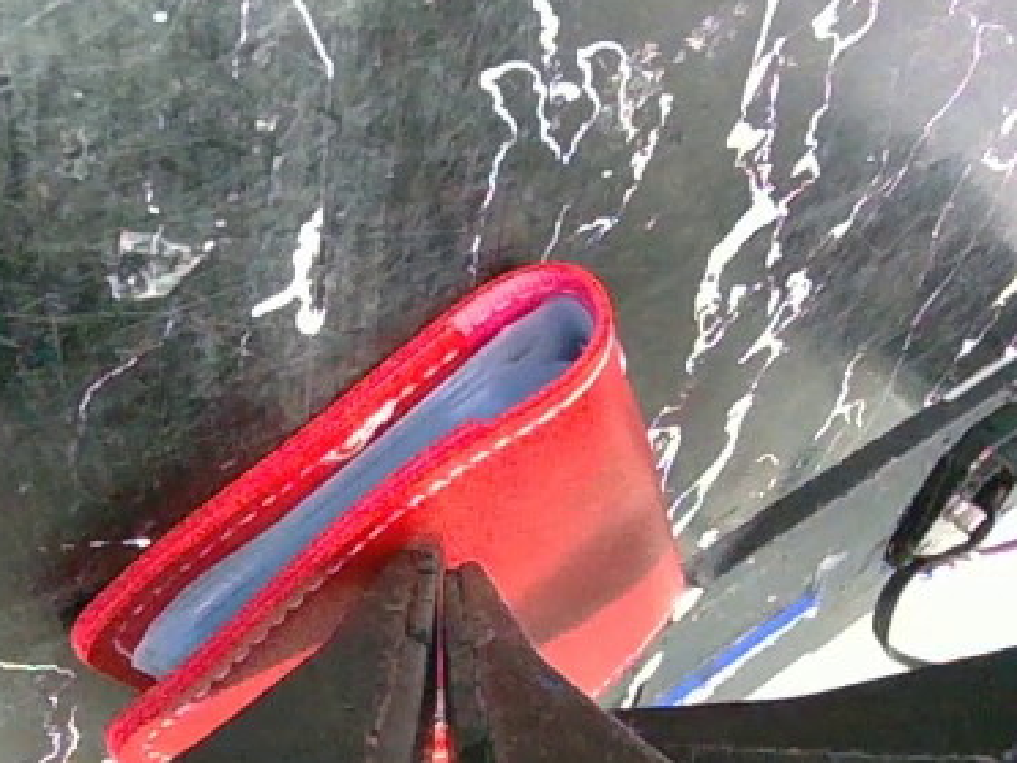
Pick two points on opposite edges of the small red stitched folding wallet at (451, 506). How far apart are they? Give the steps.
Real size ≈ 7.5 cm
Endpoints: (96, 597), (650, 456)
Apparent size = √((650 − 96)² + (597 − 456)²) = 572 px
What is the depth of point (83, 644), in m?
0.133
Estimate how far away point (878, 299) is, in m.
0.233
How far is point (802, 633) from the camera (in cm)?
41.5
